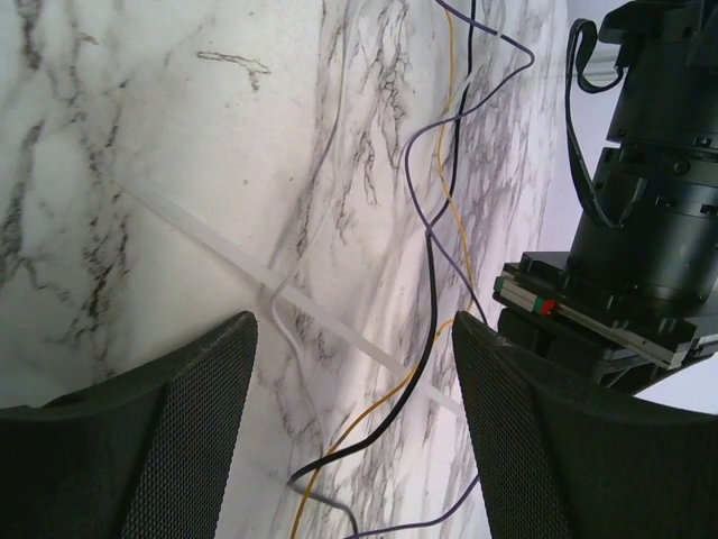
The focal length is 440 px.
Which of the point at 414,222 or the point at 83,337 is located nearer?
the point at 83,337

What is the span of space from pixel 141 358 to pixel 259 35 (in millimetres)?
105

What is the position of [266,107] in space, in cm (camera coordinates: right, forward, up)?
(-3.2, 14.7, 5.5)

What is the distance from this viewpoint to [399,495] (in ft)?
0.984

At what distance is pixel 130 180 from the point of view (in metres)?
0.111

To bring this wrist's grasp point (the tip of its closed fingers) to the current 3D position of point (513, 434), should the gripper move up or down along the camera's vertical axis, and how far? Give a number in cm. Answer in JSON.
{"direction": "down", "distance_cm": 1.8}

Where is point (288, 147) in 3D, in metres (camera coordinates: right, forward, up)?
(-0.026, 0.159, 0.045)

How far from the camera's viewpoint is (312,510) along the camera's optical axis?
207 mm

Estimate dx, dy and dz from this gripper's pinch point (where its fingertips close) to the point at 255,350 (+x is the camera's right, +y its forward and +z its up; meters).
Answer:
(-0.031, 0.003, -0.009)

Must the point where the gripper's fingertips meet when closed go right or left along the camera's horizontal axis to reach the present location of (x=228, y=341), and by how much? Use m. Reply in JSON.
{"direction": "left", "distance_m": 0.031}

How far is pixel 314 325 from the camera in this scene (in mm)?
188

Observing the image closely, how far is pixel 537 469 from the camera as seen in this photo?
8.2 centimetres

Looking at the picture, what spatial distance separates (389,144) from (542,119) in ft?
1.250

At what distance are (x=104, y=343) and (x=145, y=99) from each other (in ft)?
0.206

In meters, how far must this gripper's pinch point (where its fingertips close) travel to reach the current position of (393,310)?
0.105

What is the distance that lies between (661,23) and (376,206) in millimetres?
134

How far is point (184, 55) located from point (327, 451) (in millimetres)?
175

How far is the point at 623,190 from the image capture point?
6.91 inches

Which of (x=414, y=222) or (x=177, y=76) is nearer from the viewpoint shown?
(x=177, y=76)

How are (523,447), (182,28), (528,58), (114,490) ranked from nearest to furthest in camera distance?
1. (114,490)
2. (523,447)
3. (182,28)
4. (528,58)

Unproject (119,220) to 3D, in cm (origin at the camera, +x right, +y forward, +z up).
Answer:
(-6.1, 11.0, 1.3)

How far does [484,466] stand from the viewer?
0.387 feet

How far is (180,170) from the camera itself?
123 mm

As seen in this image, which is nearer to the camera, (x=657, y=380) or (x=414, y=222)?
(x=657, y=380)

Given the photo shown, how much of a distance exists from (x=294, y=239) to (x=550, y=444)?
0.117m

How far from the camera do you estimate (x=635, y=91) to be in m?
0.175

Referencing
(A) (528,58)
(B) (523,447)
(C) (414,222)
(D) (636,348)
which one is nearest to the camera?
(B) (523,447)
